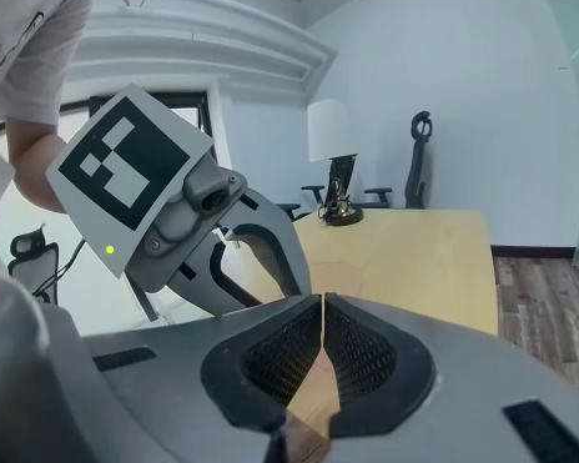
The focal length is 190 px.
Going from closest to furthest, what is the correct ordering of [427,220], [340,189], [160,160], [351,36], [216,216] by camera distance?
1. [160,160]
2. [216,216]
3. [427,220]
4. [340,189]
5. [351,36]

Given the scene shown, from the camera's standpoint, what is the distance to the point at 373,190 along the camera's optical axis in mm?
1486

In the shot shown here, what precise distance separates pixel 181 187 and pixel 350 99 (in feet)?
6.14

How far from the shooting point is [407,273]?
278 millimetres

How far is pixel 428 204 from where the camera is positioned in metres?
1.28

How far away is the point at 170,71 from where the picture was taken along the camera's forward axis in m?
1.00

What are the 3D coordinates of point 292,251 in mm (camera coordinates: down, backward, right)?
(16, -151, 2)

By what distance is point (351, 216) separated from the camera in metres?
0.56

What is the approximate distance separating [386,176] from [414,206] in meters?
0.58

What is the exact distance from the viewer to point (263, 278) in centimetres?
39.2

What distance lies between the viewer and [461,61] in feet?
2.12

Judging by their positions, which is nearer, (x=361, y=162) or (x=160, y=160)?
(x=160, y=160)

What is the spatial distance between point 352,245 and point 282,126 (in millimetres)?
1653

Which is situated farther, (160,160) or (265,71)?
(265,71)

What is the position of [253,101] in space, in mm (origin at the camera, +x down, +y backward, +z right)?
(-1142, -1464, -357)

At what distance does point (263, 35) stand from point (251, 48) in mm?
204

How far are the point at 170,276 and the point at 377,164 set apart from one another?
1735 mm

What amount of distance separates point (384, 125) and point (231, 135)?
1.27m

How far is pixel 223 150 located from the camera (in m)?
1.41

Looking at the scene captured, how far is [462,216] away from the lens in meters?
0.38

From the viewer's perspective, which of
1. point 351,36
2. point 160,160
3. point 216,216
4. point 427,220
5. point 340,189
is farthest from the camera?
point 351,36

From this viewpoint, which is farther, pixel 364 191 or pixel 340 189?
pixel 364 191

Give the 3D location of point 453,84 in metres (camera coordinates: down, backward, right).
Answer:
(-1.008, -0.764, 1.120)
